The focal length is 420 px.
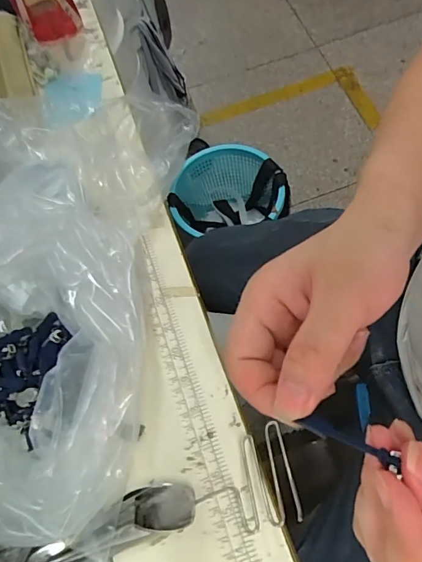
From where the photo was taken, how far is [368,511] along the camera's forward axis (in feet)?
0.573

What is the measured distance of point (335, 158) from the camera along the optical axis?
122.6 cm

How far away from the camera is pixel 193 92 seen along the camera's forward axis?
1.401 meters

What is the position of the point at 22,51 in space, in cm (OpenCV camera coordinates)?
(-21.1, -26.4, 51.8)

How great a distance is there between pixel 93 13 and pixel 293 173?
77.8 centimetres

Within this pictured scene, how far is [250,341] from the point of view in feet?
0.695

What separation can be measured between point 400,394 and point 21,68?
1.852 feet

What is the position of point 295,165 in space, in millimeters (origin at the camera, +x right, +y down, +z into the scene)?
(264, -344, 1239)

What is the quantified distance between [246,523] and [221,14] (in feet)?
5.257

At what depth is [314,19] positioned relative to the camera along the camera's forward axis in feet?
4.661

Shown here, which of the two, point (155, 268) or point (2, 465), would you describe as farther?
point (155, 268)

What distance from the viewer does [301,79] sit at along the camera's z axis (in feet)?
4.493

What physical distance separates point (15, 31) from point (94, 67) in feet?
0.329

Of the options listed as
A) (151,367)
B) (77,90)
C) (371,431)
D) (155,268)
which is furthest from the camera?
(77,90)

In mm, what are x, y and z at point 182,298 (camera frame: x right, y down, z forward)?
(-22, 17, 379)

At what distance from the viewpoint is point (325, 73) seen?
136.7 centimetres

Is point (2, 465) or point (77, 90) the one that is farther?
point (77, 90)

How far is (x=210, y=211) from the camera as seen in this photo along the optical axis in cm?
114.0

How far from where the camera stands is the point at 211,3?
146.8cm

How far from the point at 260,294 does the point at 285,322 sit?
0.020 metres

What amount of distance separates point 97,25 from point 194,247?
300 millimetres

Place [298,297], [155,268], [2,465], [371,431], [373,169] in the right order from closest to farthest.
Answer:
[371,431], [298,297], [373,169], [2,465], [155,268]
